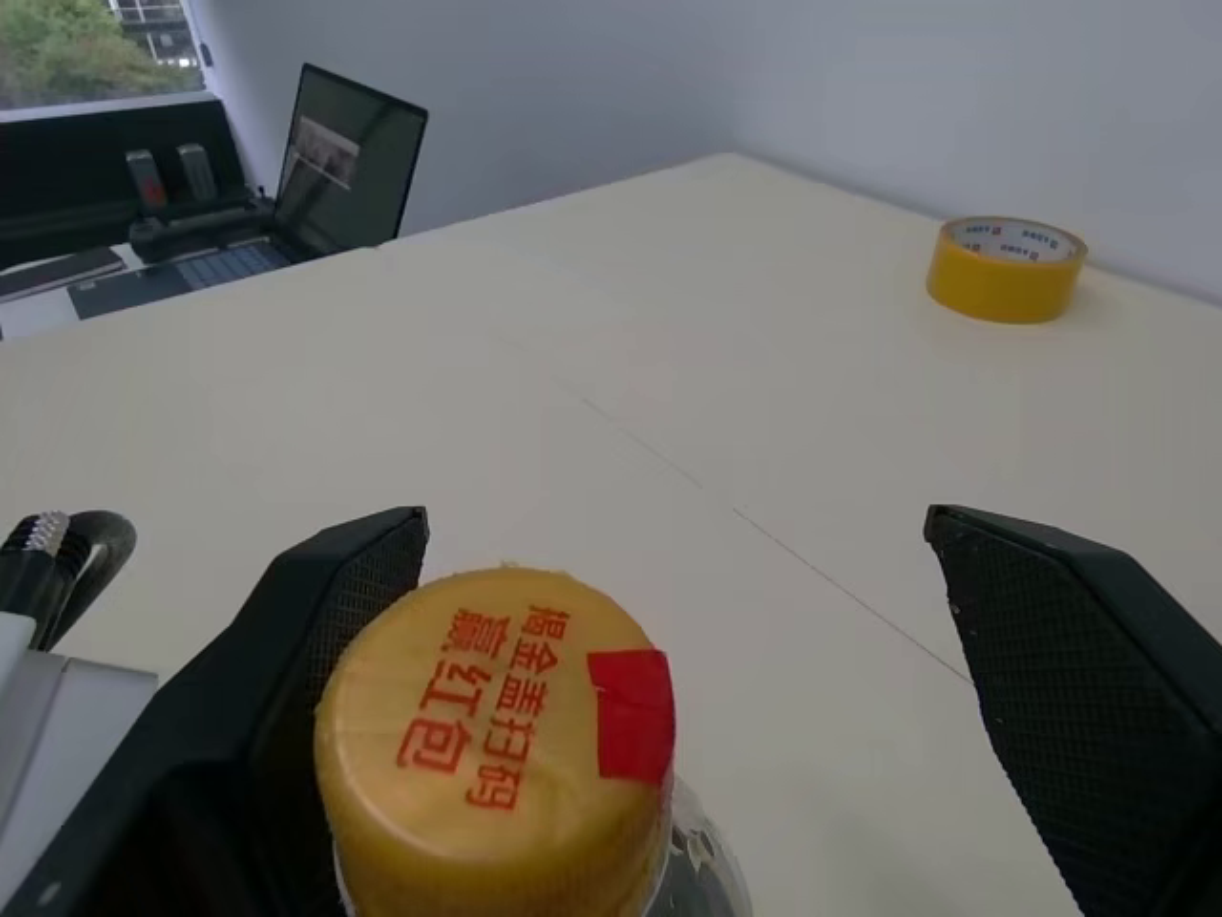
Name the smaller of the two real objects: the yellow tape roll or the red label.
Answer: red label
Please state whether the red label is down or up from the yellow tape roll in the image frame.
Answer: down
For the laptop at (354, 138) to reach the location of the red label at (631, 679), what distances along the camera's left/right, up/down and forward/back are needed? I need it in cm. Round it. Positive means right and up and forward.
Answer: 29, -39, -81
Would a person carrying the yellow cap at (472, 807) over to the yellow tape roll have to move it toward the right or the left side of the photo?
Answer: right
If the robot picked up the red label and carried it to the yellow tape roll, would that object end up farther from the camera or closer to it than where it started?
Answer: farther
